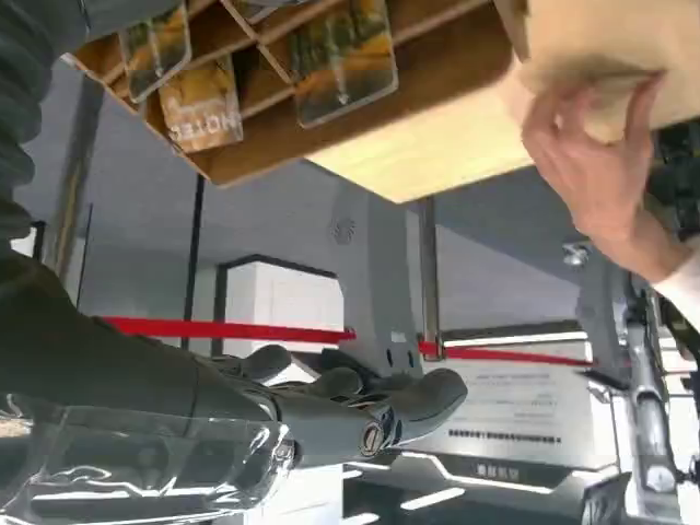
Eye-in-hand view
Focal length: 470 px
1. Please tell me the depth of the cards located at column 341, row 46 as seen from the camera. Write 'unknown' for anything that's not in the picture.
About 19.7 cm.
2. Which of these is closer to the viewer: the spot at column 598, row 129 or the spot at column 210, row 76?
The spot at column 210, row 76.
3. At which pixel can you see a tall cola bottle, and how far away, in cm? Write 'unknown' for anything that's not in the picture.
unknown
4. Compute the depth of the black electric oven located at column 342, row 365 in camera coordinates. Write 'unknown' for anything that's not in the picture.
unknown
